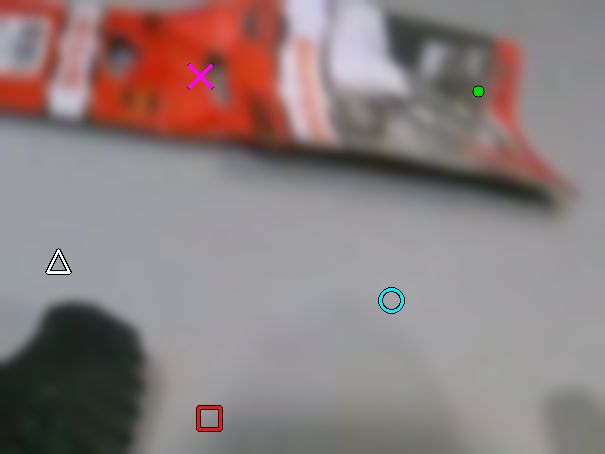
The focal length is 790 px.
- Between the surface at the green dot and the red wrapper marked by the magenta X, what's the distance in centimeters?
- 6.6 centimeters
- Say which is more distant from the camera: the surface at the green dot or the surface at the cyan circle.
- The surface at the green dot
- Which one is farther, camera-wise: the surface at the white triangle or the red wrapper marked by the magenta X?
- The red wrapper marked by the magenta X
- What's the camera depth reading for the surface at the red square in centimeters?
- 11.2 centimeters
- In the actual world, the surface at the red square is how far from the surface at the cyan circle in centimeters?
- 4.2 centimeters
